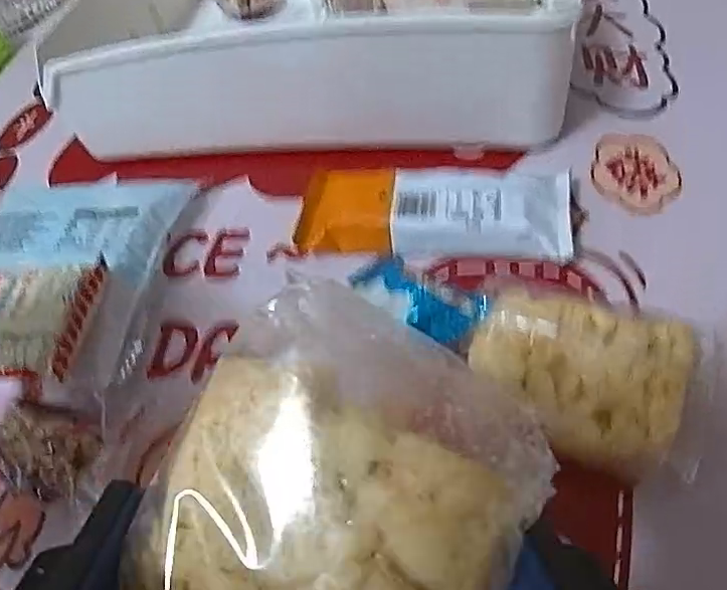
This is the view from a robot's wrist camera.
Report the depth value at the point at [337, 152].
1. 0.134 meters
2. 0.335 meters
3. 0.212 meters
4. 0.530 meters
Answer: 2
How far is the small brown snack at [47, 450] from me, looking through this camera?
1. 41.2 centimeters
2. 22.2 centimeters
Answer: 2
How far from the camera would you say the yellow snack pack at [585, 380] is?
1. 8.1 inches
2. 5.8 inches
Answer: 1
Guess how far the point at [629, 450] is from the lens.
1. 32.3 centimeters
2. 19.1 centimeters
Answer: 2
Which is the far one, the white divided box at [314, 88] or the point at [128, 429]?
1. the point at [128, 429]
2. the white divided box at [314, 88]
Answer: 2
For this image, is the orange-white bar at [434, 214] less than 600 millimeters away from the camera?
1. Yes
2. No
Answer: 1
